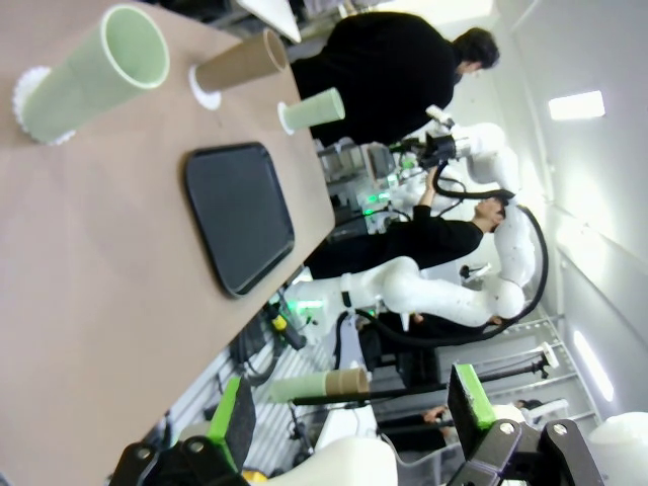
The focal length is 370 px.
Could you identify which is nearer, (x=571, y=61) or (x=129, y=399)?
(x=129, y=399)

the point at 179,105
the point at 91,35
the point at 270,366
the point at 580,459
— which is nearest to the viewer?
the point at 580,459

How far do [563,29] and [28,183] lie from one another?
3.596 meters

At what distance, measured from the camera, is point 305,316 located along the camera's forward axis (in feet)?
3.789

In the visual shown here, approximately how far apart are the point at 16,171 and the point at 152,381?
0.292 metres

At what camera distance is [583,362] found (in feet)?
9.579

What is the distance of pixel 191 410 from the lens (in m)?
0.637

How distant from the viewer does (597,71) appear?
2024 millimetres

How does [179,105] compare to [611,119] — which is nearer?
[179,105]

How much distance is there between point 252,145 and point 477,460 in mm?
781

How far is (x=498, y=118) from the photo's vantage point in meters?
4.491

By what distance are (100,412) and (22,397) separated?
9.9 centimetres

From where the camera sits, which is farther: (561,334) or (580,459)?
(561,334)

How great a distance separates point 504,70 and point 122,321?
4.952 metres

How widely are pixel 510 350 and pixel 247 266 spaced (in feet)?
12.968

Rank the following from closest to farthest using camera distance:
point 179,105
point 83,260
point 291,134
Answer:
point 83,260 < point 179,105 < point 291,134

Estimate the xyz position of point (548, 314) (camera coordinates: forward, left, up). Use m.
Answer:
(3.994, -2.825, -0.820)

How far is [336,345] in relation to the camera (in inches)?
54.79

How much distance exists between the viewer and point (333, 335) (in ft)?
4.559

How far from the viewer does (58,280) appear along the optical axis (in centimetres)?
31.2

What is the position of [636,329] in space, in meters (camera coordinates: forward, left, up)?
(2.098, -2.471, -0.635)

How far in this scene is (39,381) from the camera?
0.262 metres

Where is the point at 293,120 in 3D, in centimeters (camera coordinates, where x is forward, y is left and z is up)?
(101.5, 8.5, 36.6)
